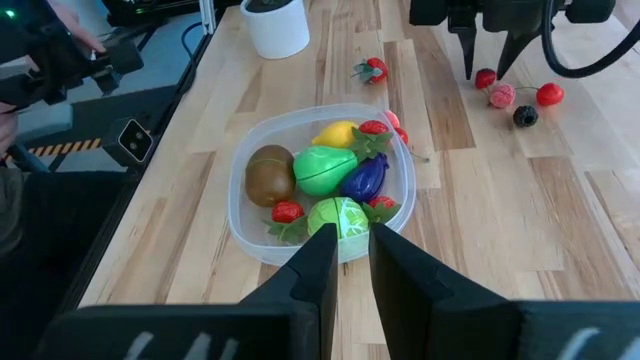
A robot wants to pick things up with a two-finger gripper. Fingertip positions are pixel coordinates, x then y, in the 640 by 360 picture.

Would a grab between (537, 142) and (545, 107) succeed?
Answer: No

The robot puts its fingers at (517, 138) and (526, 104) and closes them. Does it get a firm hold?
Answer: Yes

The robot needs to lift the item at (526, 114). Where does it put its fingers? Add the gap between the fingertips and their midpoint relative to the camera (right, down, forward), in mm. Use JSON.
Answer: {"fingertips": [[500, 132], [547, 110]], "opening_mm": 62, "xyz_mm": [213, -66, 350]}

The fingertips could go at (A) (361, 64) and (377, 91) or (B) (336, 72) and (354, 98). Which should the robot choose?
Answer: A

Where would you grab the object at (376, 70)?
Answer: [[351, 83], [392, 68]]

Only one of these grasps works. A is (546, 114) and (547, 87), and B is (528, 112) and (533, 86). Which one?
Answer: A

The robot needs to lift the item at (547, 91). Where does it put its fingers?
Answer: [[530, 94], [567, 101]]

